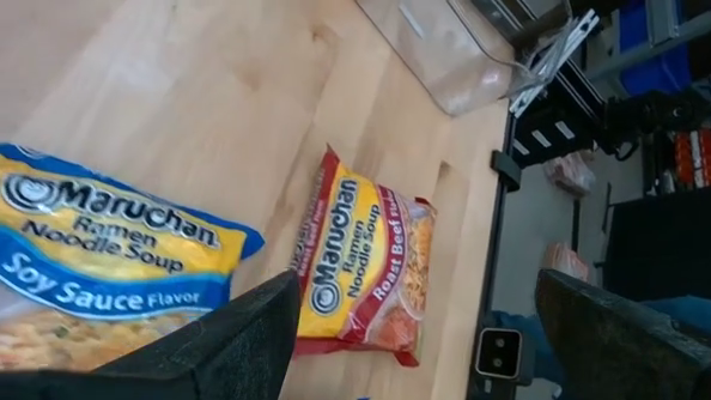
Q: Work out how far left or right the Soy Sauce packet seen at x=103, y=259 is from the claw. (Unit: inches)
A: The arm's lateral step to align the jaws with the Soy Sauce packet seen at x=103, y=259 is 5.8 inches to the left.
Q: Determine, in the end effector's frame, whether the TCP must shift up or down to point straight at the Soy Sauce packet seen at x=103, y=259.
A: To aim directly at the Soy Sauce packet seen at x=103, y=259, the end effector must shift, in its own frame, down.
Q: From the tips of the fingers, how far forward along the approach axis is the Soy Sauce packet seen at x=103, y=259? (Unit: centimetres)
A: The gripper's remaining advance to be level with the Soy Sauce packet seen at x=103, y=259 is 7.2 centimetres.
